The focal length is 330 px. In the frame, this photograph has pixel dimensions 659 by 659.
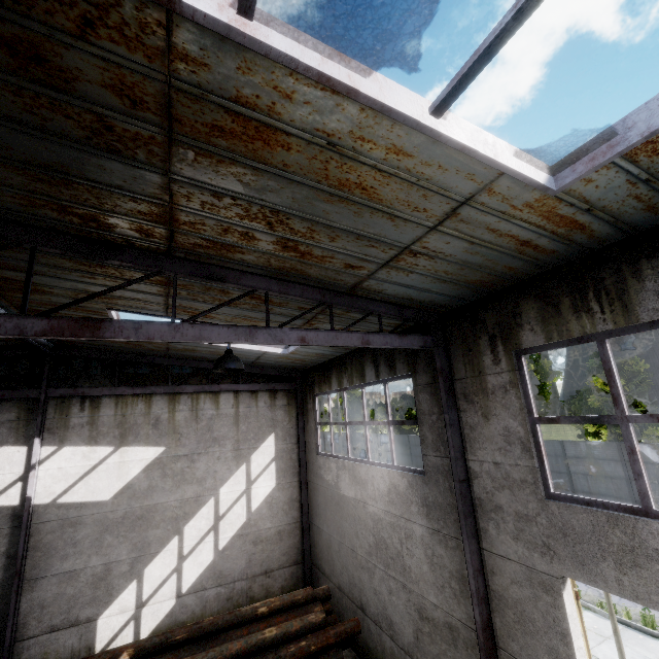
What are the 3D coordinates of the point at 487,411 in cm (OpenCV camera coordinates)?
(260, 135, 543)

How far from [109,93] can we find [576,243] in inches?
192

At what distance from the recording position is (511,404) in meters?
5.06

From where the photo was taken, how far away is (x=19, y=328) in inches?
143

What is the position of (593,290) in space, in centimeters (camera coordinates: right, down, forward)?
(331, -48, 413)

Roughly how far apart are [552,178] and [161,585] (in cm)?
1323

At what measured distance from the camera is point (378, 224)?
3.74 metres

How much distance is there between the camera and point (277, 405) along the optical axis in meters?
12.6

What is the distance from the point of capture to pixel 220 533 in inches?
422

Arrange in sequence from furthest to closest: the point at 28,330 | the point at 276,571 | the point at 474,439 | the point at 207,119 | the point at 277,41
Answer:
the point at 276,571 > the point at 474,439 > the point at 28,330 > the point at 207,119 > the point at 277,41

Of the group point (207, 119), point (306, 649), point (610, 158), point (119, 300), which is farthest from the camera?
point (306, 649)

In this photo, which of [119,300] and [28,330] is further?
[119,300]

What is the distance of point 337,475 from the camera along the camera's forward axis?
10062mm

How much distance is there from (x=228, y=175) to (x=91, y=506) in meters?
11.0

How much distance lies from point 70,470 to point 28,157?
32.6ft

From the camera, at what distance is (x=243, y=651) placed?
6.68m

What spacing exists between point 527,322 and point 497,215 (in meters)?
2.09

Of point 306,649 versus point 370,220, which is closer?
point 370,220

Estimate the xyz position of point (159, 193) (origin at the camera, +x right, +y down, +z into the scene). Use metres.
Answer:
(-1.71, -1.37, 3.31)

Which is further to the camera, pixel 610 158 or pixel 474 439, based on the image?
pixel 474 439

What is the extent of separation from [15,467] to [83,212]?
949 centimetres

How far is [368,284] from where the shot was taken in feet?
17.3

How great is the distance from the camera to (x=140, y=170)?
303 centimetres
